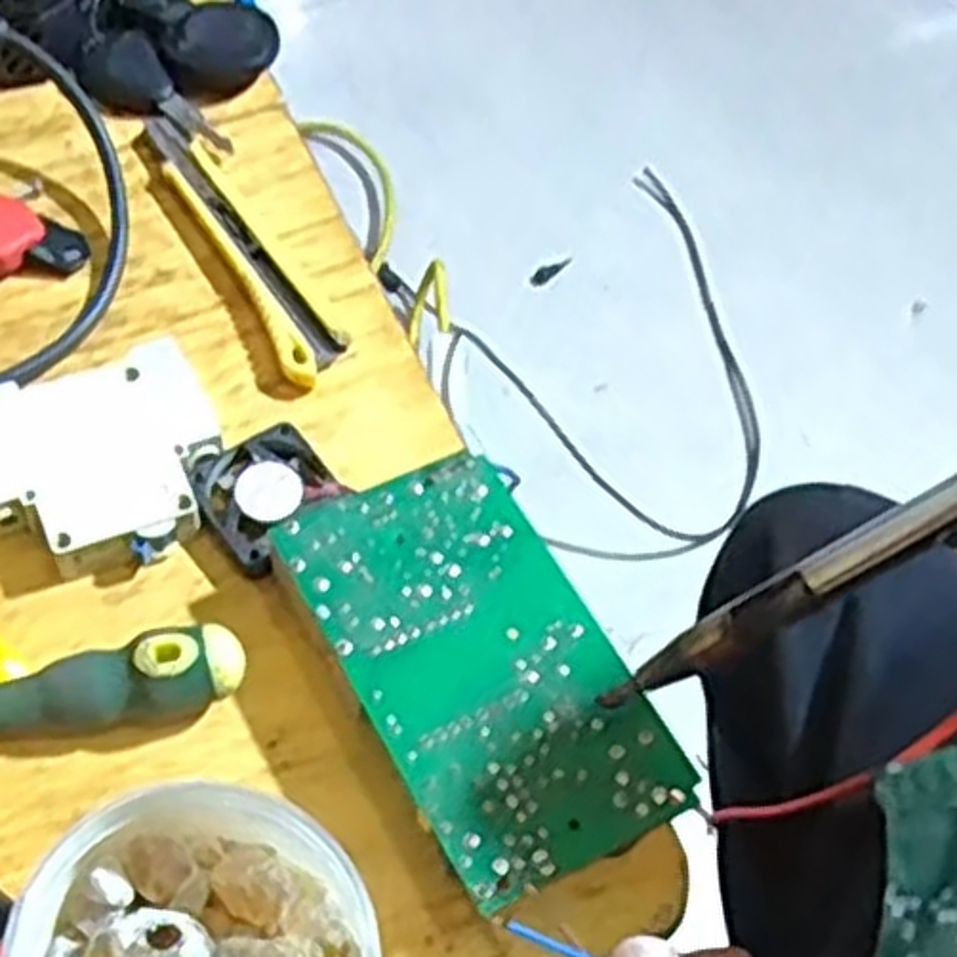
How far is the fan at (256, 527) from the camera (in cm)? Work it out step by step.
Edge pixels: (213, 535), (311, 447)
True span across the view ≈ 4.1 cm
Apparent span = √((311 − 213)² + (535 − 447)²) = 132 px
Focal length ≈ 1250 px
Depth = focal length × true span ÷ apparent span = 1250 × 4.1 ÷ 132 = 38.8 cm
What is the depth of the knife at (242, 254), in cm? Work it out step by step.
Edge pixels: (145, 126), (324, 370)
True span across the view ≈ 10.6 cm
Apparent span = √((324 − 145)² + (370 − 126)²) = 303 px
Depth = focal length × true span ÷ apparent span = 1250 × 10.6 ÷ 303 = 43.7 cm
